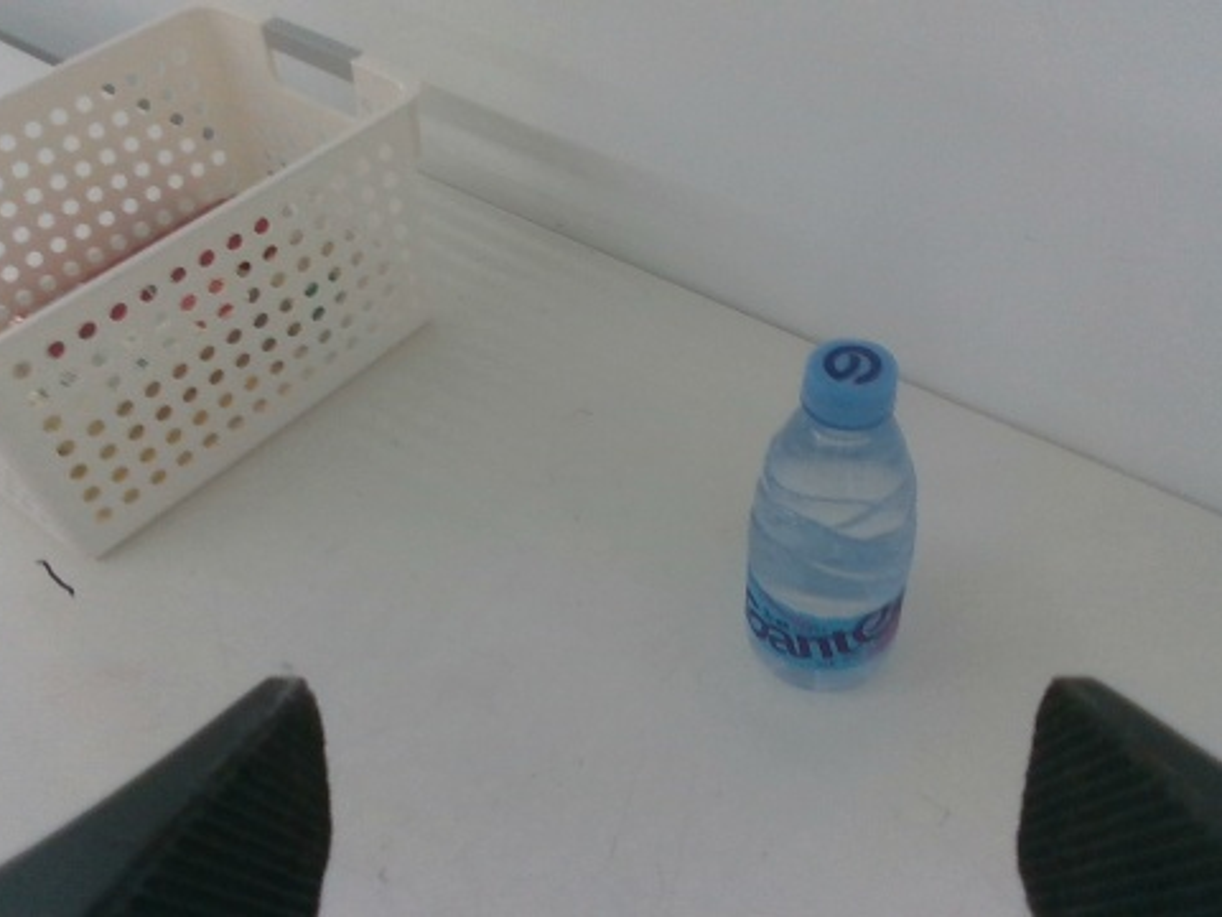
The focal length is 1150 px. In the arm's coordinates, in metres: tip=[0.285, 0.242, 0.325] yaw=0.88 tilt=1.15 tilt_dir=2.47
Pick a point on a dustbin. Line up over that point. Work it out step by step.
Dustbin: pixel (133, 281)
Spot straight below the gripper: below the image
Offset right in the image ≈ -0.215 m
Offset up in the image ≈ 0.328 m
Image right, in the arm's axes = (cos(yaw), sin(yaw)) = (cos(0.88), sin(0.88)) = (0.637, 0.771)
Image up, in the arm's axes = (-sin(yaw), cos(yaw)) = (-0.771, 0.637)
Move = offset right × image right + offset up × image up = -0.215 × (0.637, 0.771) + 0.328 × (-0.771, 0.637) = (-0.390, 0.043) m
Goal = tip + move = (0.285, 0.242) + (-0.390, 0.043) = (-0.105, 0.285) m
Distance to move = √((-0.390)² + 0.043²) = 0.392 m
Lined up already (within 0.02 m)? 0.392 ≥ 0.02, so no
